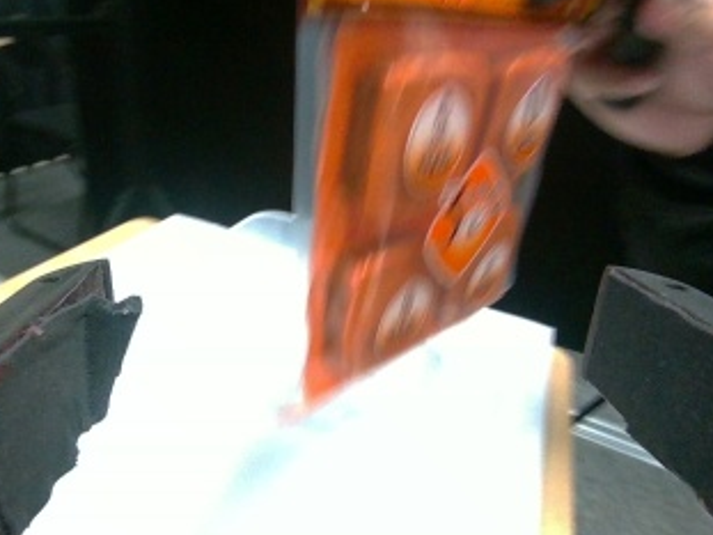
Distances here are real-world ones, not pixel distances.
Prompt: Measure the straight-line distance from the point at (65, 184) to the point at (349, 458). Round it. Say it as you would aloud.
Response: two hundred forty-nine centimetres

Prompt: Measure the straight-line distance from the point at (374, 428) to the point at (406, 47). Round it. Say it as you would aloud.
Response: thirty-one centimetres

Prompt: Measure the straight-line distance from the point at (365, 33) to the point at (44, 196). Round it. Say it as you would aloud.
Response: two hundred fifty-one centimetres

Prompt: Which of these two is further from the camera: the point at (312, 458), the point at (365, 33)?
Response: the point at (312, 458)

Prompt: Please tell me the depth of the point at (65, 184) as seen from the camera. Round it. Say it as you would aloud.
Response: two hundred thirty-three centimetres

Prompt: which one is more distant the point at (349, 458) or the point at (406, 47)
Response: the point at (349, 458)

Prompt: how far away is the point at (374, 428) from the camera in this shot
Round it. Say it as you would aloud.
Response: forty-one centimetres

